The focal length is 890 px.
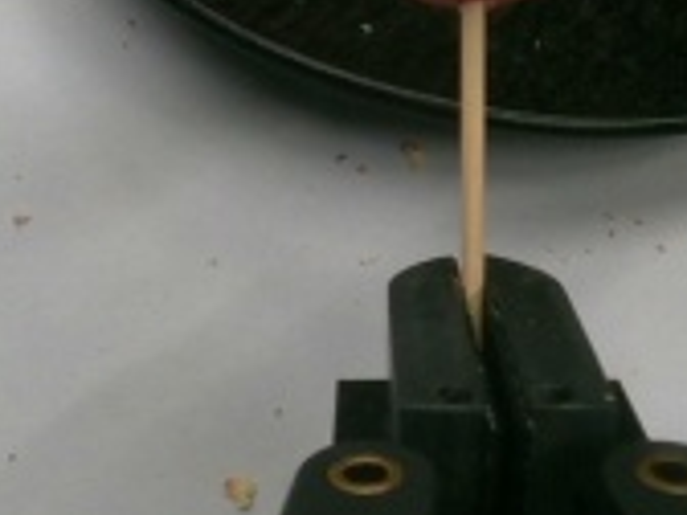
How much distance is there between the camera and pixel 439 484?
0.070 meters

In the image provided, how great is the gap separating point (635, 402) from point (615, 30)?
7.5 cm

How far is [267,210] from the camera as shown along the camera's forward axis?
161 millimetres

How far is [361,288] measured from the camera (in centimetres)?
15.3

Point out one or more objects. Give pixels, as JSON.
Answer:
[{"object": "skewer", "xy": [468, 141]}]

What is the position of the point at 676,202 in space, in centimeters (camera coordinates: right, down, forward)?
(6.4, -1.1, 16.9)

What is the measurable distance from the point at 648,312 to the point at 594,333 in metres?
0.011

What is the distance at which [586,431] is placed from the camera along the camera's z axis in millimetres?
74

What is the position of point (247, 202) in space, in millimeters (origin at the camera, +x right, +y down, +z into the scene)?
(-17, -10, 161)

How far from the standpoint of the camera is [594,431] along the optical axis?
2.92 inches

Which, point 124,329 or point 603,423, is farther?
point 124,329

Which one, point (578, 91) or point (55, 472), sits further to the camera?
point (578, 91)

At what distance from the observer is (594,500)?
7.0 centimetres

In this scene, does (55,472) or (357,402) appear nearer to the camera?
(357,402)

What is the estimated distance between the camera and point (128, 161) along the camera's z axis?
0.164 m

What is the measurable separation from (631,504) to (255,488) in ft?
0.255

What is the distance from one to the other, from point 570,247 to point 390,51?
1.89 inches

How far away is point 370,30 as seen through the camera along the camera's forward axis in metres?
0.162
